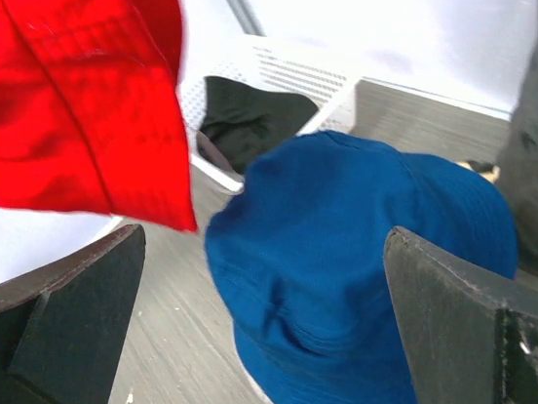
Taking the top-left corner as the origin, which would have the maximum y pixel coordinate, the blue hat at [336, 187] or the red hat at [23, 35]? The blue hat.
In a nearest-first ordering of the blue hat at [336, 187] and the red hat at [23, 35] by distance from the camera, would placing the red hat at [23, 35] second be wrong or correct? Wrong.
When the gripper slides sideways to push the red hat at [23, 35], which side of the gripper leads, right or left, from the camera's view? Left.
Would nudging the camera leftward bring the red hat at [23, 35] closer to the middle of the view? Yes.
If the gripper pulled the blue hat at [336, 187] sideways toward itself, which way would the blue hat at [336, 187] slide, right or left, from the camera's view? Left.
